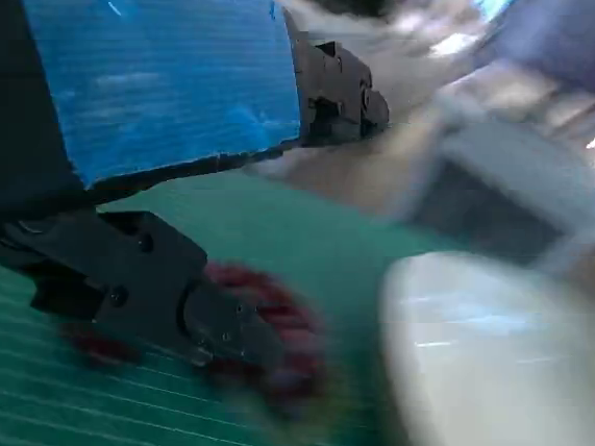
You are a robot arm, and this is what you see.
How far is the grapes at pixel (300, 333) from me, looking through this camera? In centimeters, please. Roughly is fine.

24 centimeters.

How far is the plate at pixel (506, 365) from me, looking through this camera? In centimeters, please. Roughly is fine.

34 centimeters.

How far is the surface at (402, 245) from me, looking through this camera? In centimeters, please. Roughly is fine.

46 centimeters.

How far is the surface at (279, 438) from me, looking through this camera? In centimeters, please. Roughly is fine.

22 centimeters.

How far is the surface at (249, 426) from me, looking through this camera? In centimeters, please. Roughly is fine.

22 centimeters.

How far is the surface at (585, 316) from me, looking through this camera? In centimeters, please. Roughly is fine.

35 centimeters.

